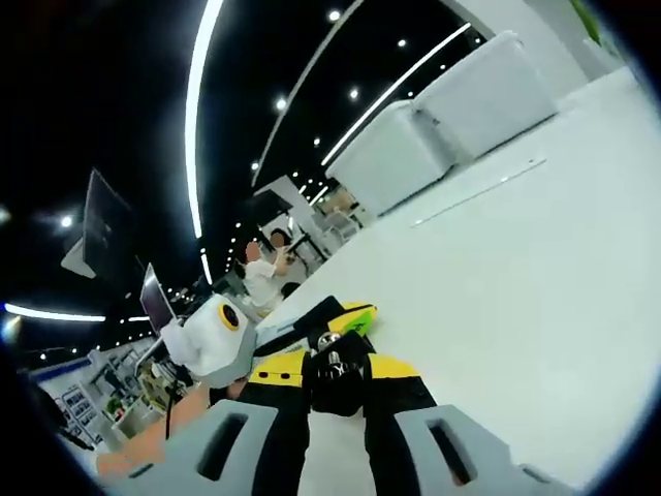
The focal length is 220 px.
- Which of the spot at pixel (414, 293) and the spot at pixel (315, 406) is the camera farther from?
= spot at pixel (414, 293)
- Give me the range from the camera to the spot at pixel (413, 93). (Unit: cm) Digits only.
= 391.3
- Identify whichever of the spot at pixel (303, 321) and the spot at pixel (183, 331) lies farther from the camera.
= spot at pixel (303, 321)
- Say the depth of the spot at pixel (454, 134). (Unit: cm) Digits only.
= 49.8
